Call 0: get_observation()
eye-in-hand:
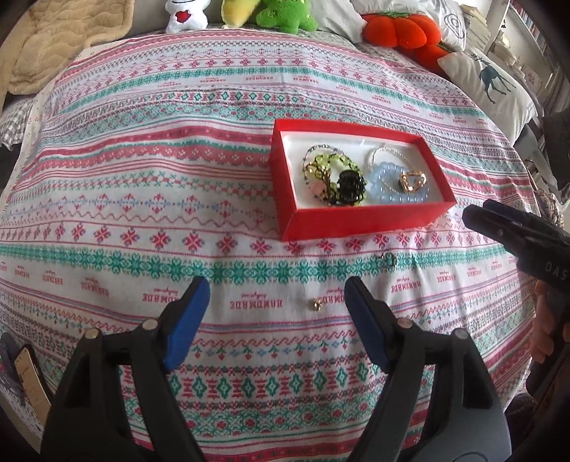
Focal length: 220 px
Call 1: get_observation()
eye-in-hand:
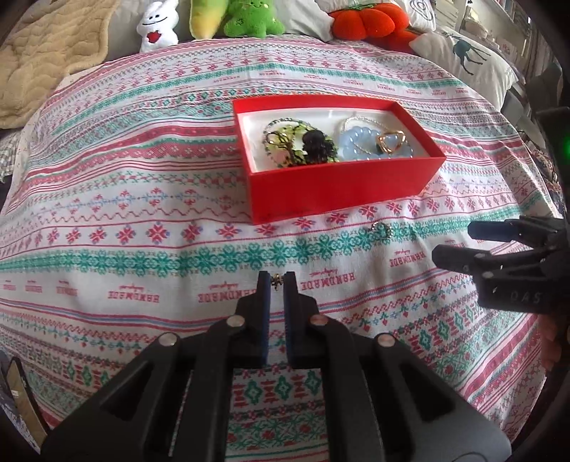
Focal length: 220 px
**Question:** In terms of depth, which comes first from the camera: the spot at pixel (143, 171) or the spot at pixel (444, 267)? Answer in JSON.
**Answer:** {"answer": "spot at pixel (444, 267)"}

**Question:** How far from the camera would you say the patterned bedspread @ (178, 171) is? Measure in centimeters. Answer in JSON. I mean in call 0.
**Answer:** {"answer_cm": 19.3}

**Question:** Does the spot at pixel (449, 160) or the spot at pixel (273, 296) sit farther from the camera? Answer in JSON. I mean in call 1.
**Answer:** {"answer": "spot at pixel (449, 160)"}

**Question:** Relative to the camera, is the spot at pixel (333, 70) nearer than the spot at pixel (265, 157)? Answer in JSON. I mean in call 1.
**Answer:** {"answer": false}

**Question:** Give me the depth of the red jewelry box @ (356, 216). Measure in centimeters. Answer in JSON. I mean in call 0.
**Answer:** {"answer_cm": 16.1}

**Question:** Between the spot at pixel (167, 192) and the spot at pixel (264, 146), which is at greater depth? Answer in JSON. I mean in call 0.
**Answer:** {"answer": "spot at pixel (264, 146)"}

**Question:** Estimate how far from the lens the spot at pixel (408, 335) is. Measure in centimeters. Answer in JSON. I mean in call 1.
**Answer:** {"answer_cm": 12.1}

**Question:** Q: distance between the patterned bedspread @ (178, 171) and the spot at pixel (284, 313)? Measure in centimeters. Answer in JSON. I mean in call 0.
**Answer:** {"answer_cm": 16.0}

